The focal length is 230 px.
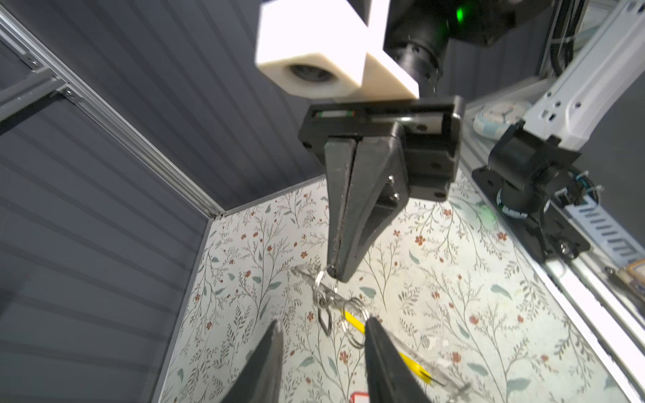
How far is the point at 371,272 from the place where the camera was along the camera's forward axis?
0.438 metres

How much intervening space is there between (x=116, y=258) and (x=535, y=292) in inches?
30.40

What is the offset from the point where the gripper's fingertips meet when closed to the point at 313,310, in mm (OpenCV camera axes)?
(-16, 146, 344)

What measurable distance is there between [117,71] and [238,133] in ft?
0.871

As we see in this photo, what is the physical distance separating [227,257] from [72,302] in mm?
284

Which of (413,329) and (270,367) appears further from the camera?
(413,329)

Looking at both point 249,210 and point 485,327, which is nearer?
point 485,327

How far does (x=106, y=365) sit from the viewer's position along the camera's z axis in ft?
1.394

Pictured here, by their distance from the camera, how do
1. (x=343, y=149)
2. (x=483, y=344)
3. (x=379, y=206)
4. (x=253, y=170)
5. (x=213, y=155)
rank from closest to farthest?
(x=343, y=149)
(x=379, y=206)
(x=483, y=344)
(x=213, y=155)
(x=253, y=170)

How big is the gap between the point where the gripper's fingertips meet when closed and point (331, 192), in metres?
0.071

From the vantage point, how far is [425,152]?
136mm

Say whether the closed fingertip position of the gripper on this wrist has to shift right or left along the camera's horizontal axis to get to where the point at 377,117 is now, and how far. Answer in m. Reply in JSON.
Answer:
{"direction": "right", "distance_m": 0.035}

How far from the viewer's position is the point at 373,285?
0.421 metres

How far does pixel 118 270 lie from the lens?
486 millimetres

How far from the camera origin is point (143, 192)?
23.17 inches

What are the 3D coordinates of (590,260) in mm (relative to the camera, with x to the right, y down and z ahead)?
(383, 79, 323)

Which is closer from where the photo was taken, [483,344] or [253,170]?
[483,344]

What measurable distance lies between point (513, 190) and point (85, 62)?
2.782 feet

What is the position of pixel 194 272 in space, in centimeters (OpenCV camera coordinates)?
(-36.1, 18.6, 63.7)

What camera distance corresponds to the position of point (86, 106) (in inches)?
19.89

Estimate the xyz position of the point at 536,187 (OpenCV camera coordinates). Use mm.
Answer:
(297, -18, 315)

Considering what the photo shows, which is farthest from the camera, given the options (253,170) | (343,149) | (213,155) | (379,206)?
(253,170)

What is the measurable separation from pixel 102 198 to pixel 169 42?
0.345 metres

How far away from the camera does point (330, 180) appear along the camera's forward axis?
13.9 centimetres

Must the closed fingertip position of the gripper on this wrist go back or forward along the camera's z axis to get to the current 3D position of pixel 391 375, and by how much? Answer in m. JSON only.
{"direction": "back", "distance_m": 0.029}

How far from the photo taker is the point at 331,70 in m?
0.079

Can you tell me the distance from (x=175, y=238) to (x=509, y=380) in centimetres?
75.3
